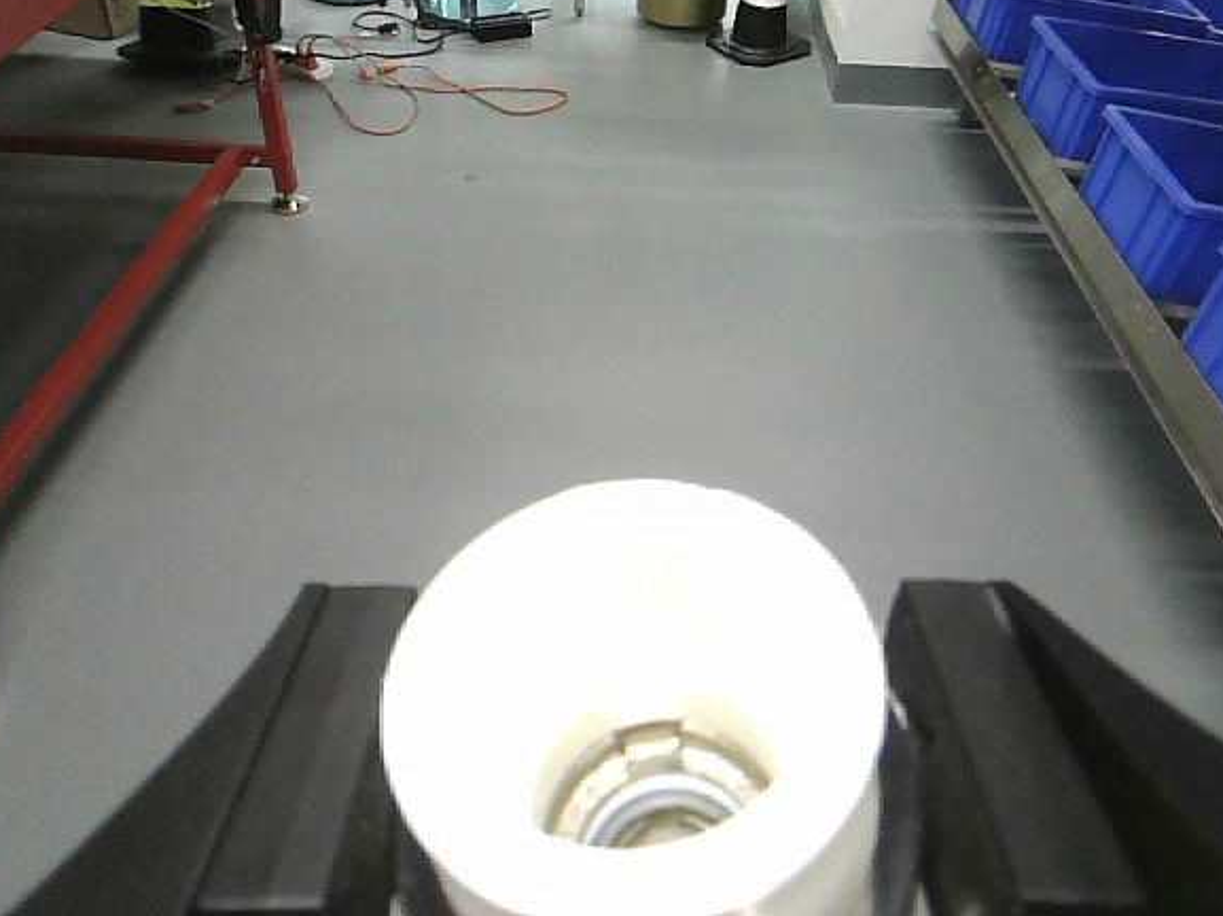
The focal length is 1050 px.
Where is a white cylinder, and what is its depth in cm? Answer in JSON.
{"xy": [619, 607], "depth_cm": 11.7}
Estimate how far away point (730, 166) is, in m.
2.617
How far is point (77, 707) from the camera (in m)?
1.369
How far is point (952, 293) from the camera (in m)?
2.227
